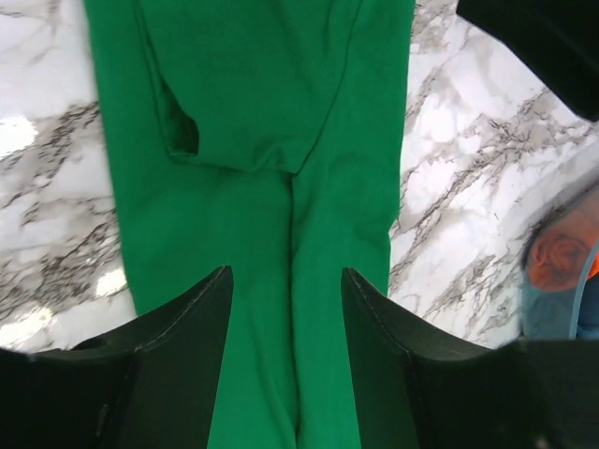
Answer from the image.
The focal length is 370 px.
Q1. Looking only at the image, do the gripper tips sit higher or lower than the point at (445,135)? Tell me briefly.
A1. In the image, the gripper tips appear lower than the point at (445,135).

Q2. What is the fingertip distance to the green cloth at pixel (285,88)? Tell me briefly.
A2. From the fingertips, the distance to the green cloth at pixel (285,88) comes to 12.6 cm.

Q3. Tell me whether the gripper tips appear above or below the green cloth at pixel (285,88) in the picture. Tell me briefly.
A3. The gripper tips appear below the green cloth at pixel (285,88) in the picture.

